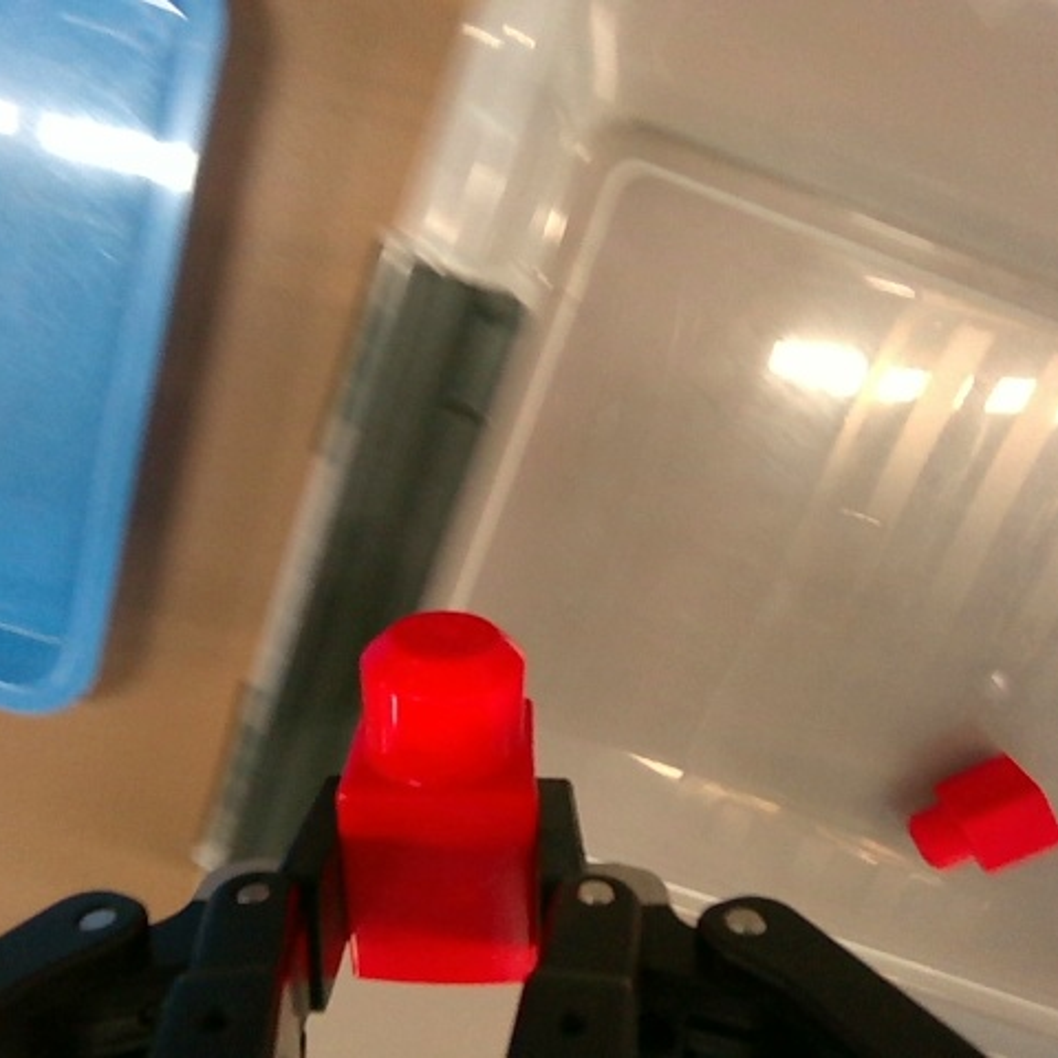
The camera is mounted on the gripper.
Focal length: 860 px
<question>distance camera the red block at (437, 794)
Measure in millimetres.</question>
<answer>Roughly 131 millimetres.</answer>
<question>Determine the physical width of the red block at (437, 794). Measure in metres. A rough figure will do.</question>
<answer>Roughly 0.03 metres.</answer>
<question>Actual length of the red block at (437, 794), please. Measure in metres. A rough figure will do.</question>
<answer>Roughly 0.06 metres.</answer>
